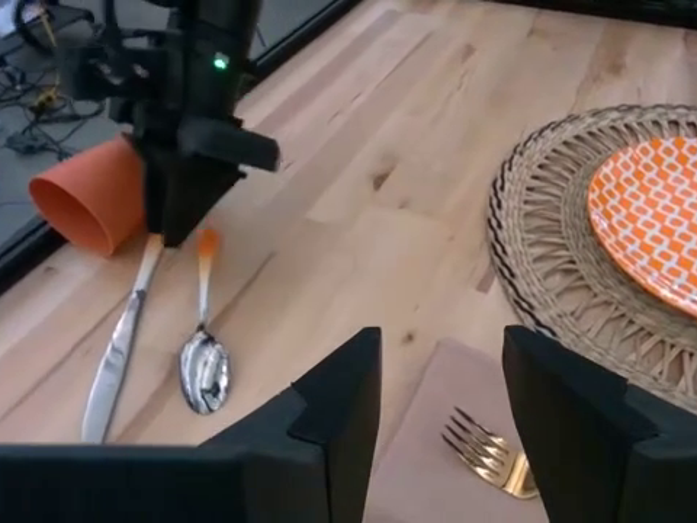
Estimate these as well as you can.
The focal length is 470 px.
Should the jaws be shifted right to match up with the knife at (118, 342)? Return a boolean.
False
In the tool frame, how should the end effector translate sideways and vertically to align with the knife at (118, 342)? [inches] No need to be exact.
Move 9 inches to the left and 5 inches down.
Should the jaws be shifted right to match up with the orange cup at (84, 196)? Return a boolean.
False
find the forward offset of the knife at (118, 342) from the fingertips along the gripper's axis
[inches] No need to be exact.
Looks like 8 inches.
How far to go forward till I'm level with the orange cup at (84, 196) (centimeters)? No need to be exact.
Something like 26 centimeters.
